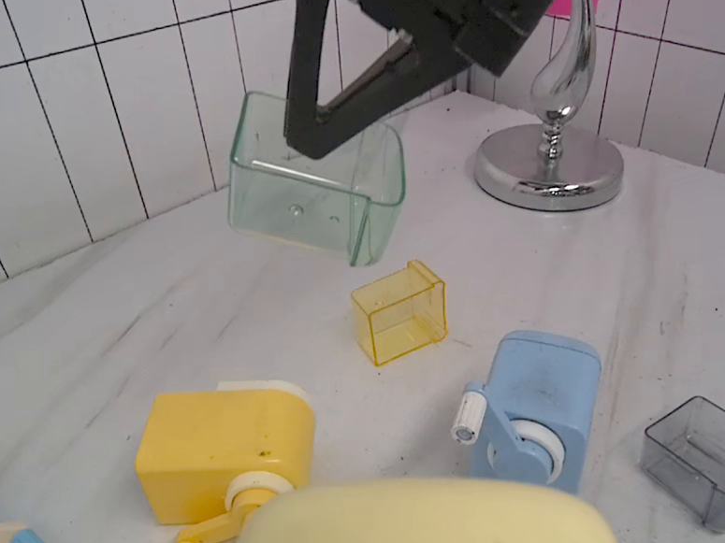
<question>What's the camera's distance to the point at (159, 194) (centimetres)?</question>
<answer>65.2 cm</answer>
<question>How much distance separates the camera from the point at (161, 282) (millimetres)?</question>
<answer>508 mm</answer>
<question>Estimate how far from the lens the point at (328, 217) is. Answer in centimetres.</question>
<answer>25.7 cm</answer>
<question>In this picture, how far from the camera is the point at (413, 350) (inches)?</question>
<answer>17.0 in</answer>
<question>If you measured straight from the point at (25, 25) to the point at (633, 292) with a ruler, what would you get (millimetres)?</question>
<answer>505 mm</answer>
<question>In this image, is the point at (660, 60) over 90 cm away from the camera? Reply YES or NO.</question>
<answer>NO</answer>
